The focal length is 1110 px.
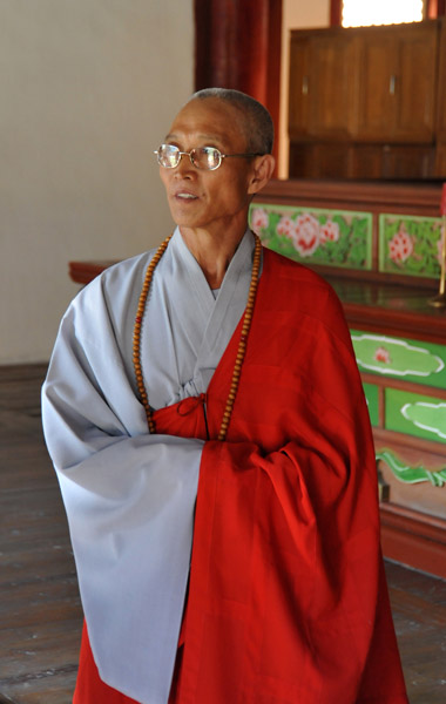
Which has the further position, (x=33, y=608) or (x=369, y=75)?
(x=369, y=75)

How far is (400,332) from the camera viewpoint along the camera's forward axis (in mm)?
3195

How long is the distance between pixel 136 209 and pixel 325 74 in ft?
6.03

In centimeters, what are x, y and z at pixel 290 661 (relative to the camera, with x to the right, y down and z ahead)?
(10, 44, 158)

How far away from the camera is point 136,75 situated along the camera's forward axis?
7387 millimetres

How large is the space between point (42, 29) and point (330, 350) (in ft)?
19.0

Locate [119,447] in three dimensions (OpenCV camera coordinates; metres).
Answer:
(-0.15, 0.14, 1.60)

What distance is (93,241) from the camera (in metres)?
7.37

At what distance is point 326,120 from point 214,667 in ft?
23.1

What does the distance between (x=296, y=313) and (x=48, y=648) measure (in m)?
1.41

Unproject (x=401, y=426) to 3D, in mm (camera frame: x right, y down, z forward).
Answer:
(542, 226, 3361)

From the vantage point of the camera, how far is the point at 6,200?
274 inches

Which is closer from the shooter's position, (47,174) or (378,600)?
(378,600)

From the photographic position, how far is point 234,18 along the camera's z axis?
25.5 feet

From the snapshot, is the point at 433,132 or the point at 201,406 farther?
the point at 433,132

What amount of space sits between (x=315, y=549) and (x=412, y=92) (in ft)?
21.8

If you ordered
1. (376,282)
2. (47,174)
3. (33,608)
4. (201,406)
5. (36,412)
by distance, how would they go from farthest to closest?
(47,174), (36,412), (376,282), (33,608), (201,406)

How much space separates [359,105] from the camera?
8.05 metres

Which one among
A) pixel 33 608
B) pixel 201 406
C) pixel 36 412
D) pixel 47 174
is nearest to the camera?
pixel 201 406

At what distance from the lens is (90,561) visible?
1627 mm

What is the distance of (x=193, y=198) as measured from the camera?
1627mm

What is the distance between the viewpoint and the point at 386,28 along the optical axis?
7.87 metres

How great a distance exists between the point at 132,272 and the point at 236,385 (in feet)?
0.84
